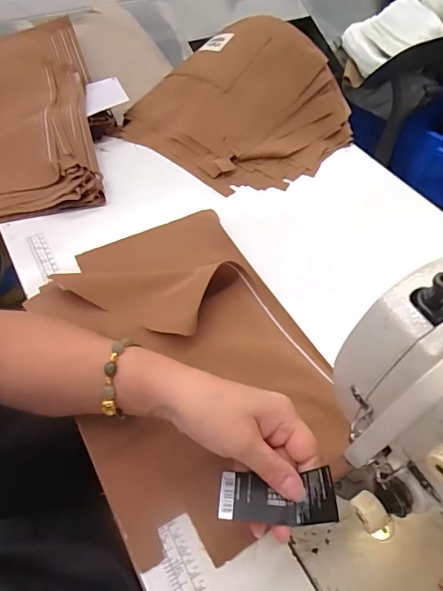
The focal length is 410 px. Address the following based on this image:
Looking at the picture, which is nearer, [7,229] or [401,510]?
[401,510]

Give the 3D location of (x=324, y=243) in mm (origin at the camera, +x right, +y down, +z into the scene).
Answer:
(154, -78, 615)

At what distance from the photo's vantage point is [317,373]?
1.335 feet

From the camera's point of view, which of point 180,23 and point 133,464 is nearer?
point 133,464

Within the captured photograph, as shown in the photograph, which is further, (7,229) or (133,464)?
(7,229)

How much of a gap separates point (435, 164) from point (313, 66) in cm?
72.4

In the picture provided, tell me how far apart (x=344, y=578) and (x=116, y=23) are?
3.198 feet

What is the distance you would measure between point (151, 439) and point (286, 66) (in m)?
0.557

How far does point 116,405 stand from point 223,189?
359mm

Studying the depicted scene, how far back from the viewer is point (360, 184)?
2.023 feet

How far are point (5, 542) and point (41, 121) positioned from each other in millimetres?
538

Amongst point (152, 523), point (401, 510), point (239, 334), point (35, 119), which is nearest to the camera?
point (401, 510)

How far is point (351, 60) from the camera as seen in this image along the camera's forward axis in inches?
37.51

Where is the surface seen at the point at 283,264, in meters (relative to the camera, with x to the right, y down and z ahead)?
(0.095, -0.047, 0.631)

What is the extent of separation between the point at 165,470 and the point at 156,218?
1.114ft

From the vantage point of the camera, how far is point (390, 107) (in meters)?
1.285

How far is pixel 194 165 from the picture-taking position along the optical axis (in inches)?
23.91

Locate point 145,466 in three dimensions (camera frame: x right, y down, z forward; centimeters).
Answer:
(-6.7, 15.1, 36.5)

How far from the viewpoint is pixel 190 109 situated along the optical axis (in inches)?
25.31

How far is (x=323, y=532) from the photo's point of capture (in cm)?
33.6

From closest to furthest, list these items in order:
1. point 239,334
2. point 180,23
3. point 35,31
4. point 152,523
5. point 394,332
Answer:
point 394,332
point 152,523
point 239,334
point 35,31
point 180,23

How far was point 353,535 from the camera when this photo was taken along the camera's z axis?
33.5 centimetres

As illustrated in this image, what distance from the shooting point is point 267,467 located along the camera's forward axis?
0.973ft
